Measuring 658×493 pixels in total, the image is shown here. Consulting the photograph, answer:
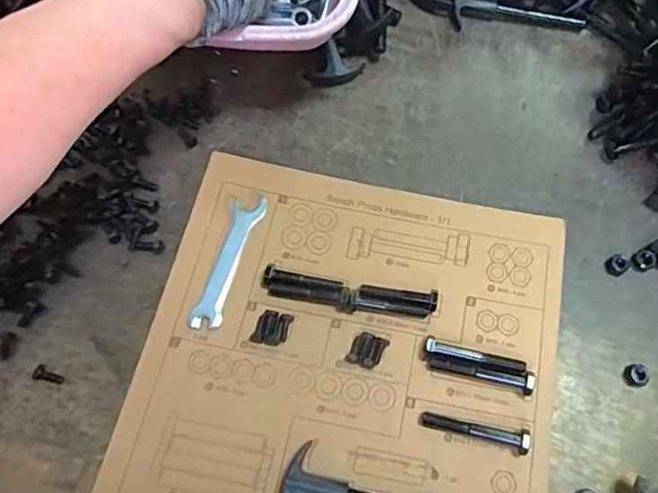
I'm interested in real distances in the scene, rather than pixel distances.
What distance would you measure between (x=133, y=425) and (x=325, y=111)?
0.972 ft

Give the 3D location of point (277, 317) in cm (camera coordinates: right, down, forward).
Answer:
(-3.8, 5.3, 41.3)

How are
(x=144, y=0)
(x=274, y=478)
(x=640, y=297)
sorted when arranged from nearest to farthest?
(x=144, y=0) → (x=274, y=478) → (x=640, y=297)

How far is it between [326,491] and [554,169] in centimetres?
32.1

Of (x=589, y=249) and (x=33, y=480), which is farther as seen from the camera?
(x=589, y=249)

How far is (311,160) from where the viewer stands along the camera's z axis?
47.2cm

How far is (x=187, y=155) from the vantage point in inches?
18.76

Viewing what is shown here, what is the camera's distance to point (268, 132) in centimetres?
48.6

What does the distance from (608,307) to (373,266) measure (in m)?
0.19

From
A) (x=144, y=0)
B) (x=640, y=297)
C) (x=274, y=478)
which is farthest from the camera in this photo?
(x=640, y=297)

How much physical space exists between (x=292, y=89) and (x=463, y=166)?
170mm

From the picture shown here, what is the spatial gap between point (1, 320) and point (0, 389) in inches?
1.97

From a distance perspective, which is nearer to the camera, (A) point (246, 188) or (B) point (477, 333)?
(B) point (477, 333)

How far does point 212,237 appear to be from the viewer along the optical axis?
0.44 meters

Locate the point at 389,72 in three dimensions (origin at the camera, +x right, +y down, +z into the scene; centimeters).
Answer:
(5.7, -16.4, 50.7)

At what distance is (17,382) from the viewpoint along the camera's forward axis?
0.42 m

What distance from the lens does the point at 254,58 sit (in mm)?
510

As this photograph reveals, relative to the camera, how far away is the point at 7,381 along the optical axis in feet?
1.36

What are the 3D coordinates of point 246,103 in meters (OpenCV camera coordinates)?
(-0.074, -0.130, 0.500)

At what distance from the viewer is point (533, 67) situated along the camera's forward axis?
505 millimetres

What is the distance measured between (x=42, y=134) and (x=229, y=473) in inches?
9.64

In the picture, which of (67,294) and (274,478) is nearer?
(274,478)

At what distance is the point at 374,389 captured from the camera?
39.7 cm
